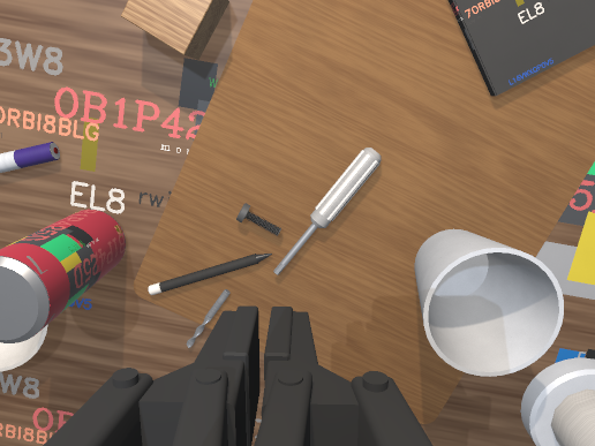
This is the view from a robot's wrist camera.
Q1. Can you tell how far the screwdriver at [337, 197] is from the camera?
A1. 39.0 centimeters.

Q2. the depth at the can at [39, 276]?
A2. 29.2 centimeters.

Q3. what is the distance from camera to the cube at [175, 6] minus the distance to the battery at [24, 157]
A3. -5.9 centimeters.

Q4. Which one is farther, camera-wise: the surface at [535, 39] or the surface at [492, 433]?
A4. The surface at [492, 433].

